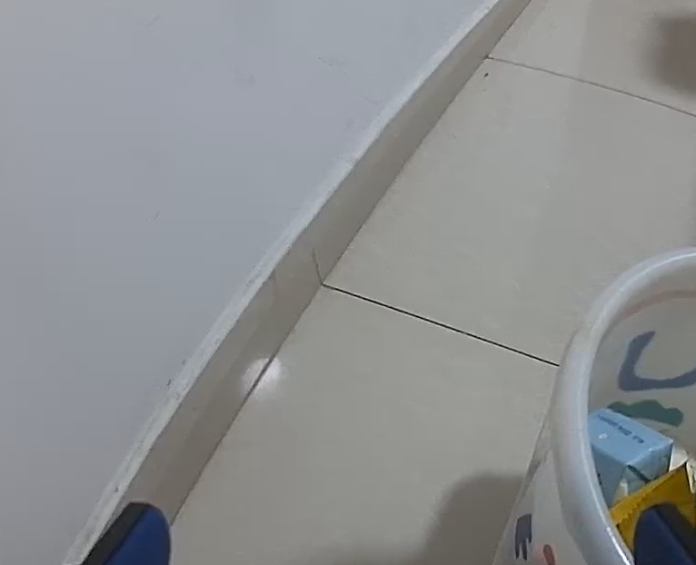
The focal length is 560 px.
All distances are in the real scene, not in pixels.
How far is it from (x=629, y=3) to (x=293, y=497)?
132.7 cm

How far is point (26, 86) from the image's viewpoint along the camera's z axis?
25.6 centimetres

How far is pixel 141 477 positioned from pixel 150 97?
294 mm

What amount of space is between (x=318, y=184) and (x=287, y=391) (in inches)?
8.47

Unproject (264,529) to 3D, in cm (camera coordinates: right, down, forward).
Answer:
(-7.8, 21.8, 46.2)

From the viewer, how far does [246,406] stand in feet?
1.78

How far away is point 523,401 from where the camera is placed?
0.51 m

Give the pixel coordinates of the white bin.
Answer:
(603, 438)

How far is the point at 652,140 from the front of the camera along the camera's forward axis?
0.76m

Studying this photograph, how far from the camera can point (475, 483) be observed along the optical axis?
1.528 feet

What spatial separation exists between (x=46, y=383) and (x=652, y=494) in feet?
1.17

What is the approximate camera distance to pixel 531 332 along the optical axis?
0.56 metres

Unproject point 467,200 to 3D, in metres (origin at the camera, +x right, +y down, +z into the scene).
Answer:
(0.150, -0.107, 0.698)

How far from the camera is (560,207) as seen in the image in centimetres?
67.6

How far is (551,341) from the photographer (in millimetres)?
551

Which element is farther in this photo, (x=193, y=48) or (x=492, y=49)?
(x=492, y=49)

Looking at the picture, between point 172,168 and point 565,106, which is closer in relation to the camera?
point 172,168

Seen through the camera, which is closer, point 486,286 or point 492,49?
point 486,286

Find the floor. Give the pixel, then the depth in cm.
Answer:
[467, 193], 70.6 cm
